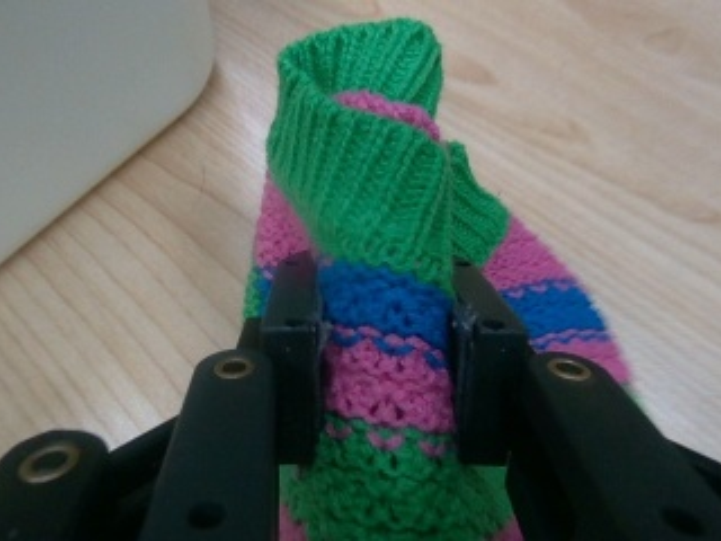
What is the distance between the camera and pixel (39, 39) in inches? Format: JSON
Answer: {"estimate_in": 3.8}
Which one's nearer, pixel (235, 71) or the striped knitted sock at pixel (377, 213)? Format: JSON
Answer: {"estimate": "striped knitted sock at pixel (377, 213)"}
